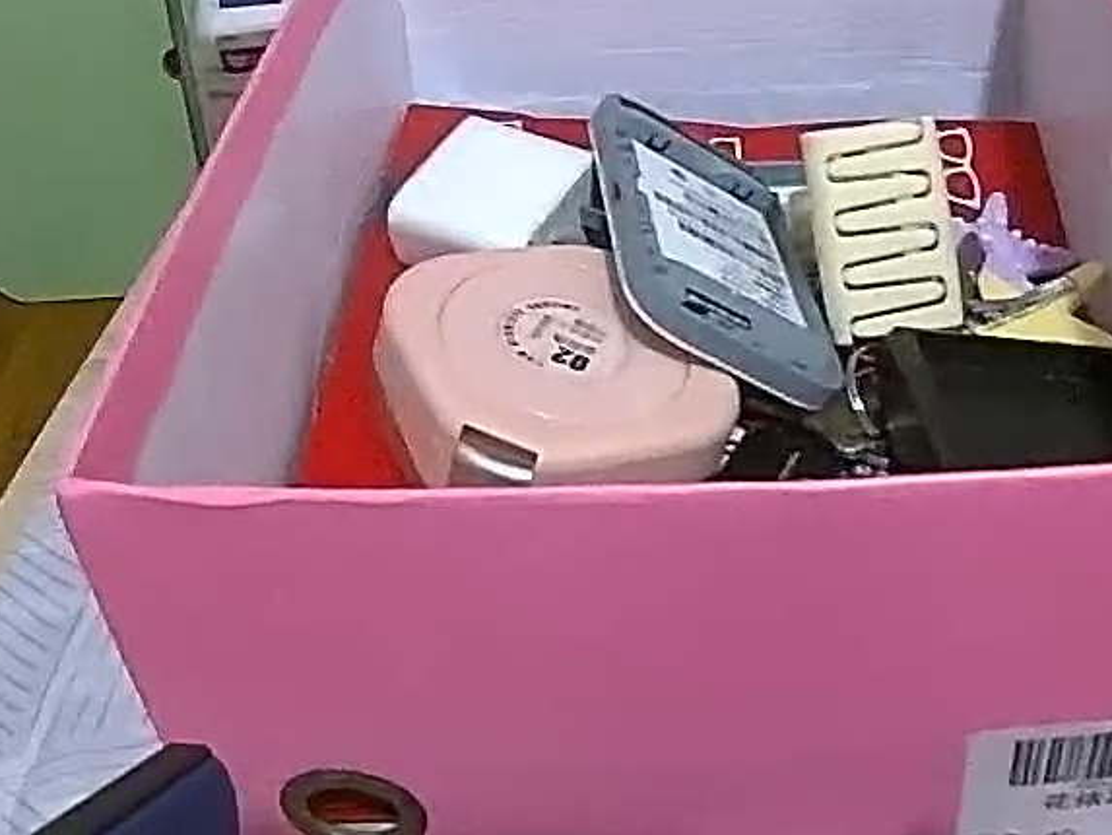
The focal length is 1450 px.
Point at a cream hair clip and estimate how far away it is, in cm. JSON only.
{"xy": [883, 222], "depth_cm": 35.2}
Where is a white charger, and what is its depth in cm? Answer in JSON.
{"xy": [468, 185], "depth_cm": 37.0}
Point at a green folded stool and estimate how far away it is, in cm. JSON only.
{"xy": [53, 55], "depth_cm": 160.9}
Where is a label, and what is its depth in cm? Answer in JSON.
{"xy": [709, 243], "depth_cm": 34.7}
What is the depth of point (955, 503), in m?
0.198
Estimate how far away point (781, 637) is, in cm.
21.6
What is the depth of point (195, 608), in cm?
21.1
